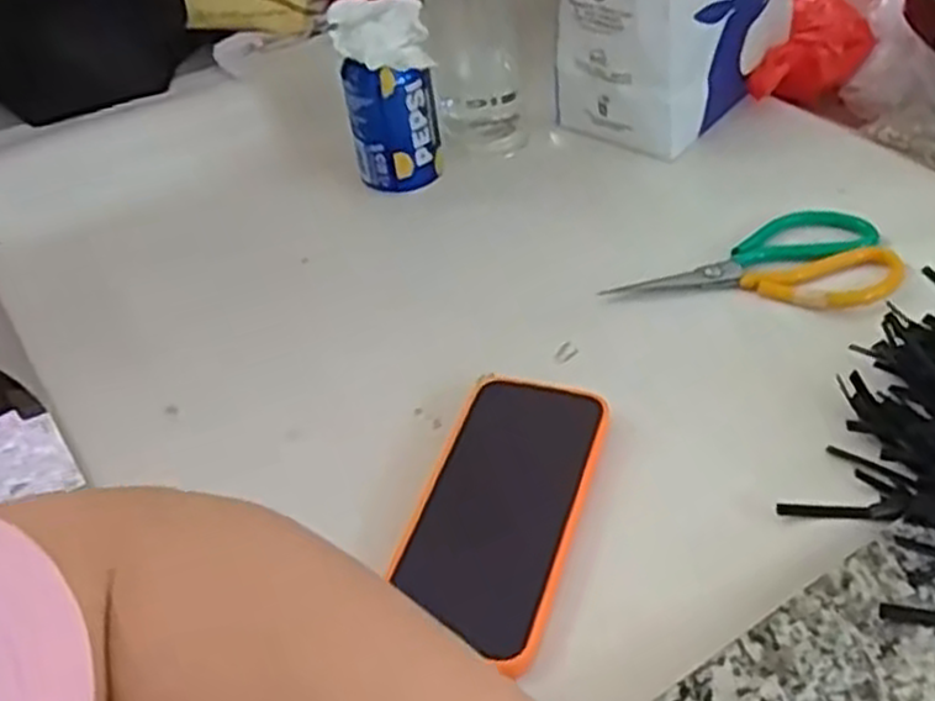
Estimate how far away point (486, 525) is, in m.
0.467
